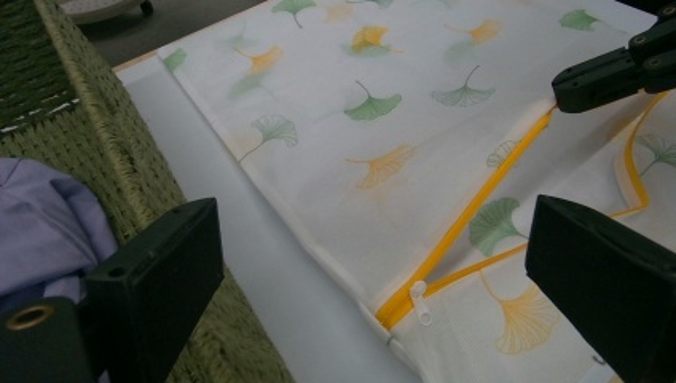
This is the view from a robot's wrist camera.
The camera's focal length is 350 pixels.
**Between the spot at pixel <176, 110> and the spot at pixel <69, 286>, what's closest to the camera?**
the spot at pixel <69, 286>

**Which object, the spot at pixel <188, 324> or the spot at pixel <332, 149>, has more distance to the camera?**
the spot at pixel <332, 149>

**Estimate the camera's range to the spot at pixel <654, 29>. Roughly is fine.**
about 19 centimeters

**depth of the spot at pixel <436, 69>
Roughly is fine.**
about 35 centimeters

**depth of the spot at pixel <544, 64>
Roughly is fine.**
about 34 centimeters

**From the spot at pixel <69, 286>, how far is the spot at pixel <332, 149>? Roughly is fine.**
about 21 centimeters

